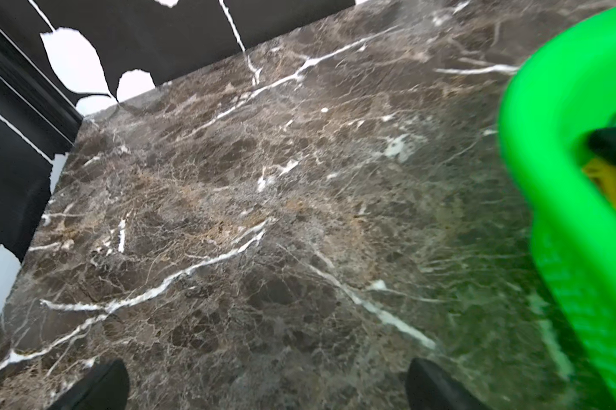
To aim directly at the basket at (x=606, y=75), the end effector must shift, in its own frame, up.
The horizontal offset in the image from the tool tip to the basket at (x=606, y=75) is 14.5 centimeters right.
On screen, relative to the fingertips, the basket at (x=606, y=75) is higher.
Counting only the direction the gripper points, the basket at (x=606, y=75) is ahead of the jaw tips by 7.1 centimeters.
